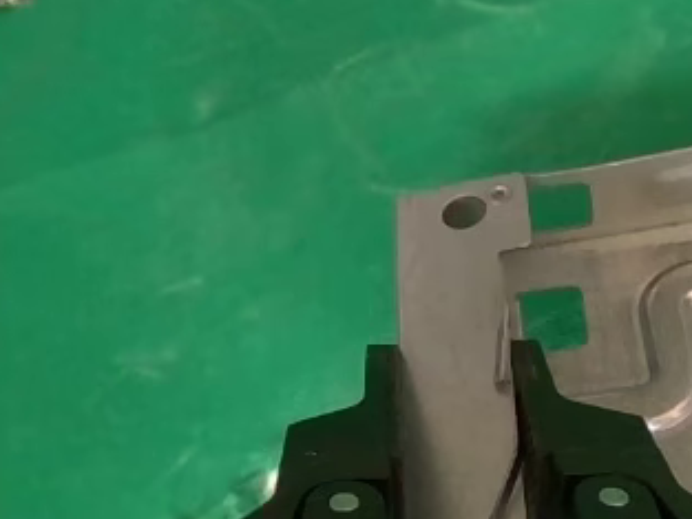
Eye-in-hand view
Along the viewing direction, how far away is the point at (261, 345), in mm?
227 millimeters

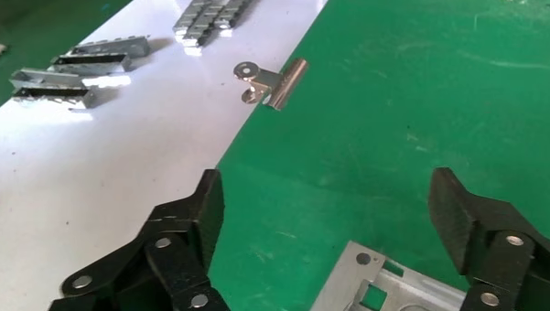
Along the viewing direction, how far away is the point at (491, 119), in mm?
317 millimeters

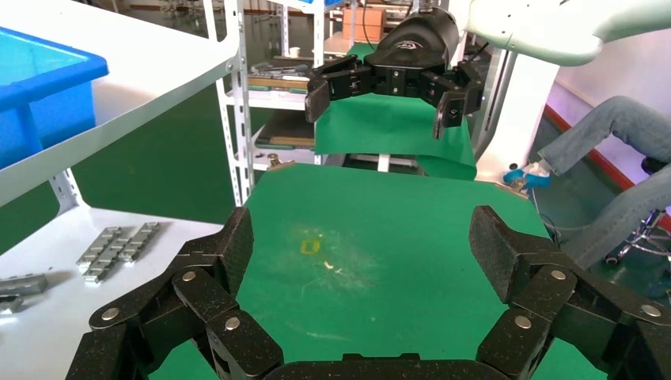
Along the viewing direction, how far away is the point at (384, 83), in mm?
333 millimeters

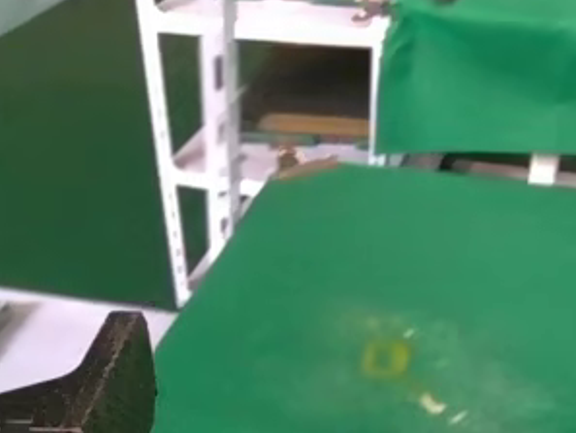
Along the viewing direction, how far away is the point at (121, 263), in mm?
2275 millimeters

